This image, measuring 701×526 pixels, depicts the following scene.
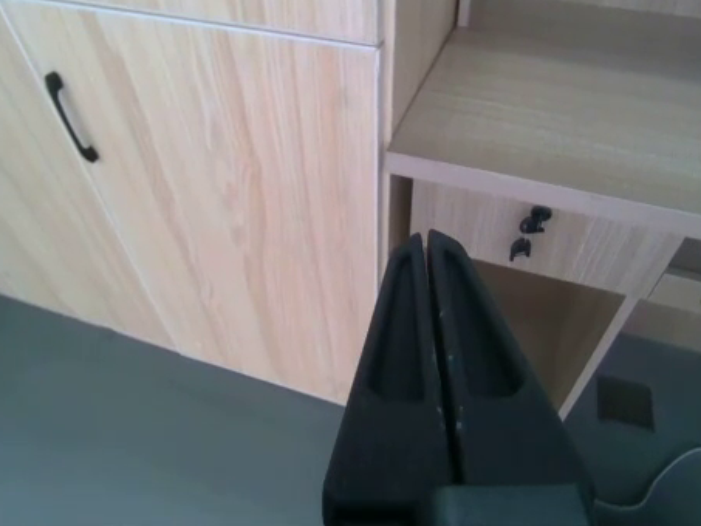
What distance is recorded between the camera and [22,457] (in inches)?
37.63

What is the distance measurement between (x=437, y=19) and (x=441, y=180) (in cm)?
21.3

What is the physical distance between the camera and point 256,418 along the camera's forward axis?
97.9 centimetres

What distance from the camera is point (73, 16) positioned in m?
0.526

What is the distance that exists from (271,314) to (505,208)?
42.1cm

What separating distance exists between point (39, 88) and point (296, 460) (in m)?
0.696

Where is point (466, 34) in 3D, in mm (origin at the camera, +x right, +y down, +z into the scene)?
(160, -306, 676)

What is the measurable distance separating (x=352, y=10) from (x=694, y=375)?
1.052m

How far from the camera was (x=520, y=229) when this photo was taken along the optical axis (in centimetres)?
52.2

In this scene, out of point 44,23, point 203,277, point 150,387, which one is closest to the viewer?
point 44,23

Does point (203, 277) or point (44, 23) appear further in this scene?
point (203, 277)

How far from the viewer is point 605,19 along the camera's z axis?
2.295 feet

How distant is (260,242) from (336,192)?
0.157m

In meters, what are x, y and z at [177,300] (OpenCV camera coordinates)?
(-0.284, 0.065, 0.870)

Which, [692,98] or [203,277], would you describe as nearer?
[692,98]

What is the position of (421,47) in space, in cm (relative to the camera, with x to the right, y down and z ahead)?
(8.2, -23.7, 55.7)

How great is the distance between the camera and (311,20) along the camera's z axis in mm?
447

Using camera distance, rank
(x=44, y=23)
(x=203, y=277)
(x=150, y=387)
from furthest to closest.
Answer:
(x=150, y=387) → (x=203, y=277) → (x=44, y=23)

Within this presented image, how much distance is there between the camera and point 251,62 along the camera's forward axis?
0.495m

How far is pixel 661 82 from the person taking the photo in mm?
593

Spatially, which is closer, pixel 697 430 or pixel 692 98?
pixel 692 98

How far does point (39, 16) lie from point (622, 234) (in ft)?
2.096

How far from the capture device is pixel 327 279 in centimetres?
69.5
